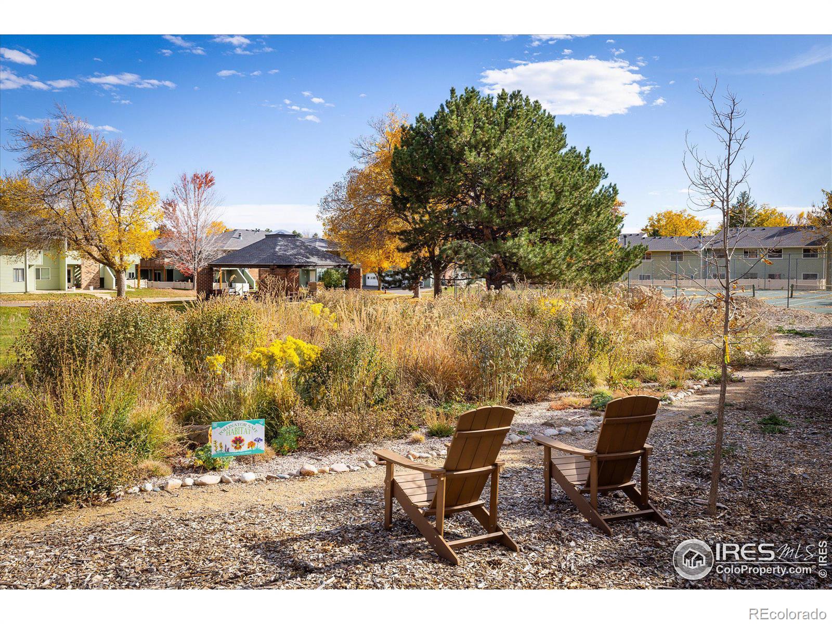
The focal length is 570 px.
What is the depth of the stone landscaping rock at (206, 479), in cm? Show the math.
Endpoints: (195, 481), (220, 478)
Real span ≈ 19.3 cm
Span in pixels = √((220 − 195)² + (481 − 478)²) = 25 px
Depth = focal length × real span ÷ span in pixels = 570 × 19.3 ÷ 25 = 440.0 cm
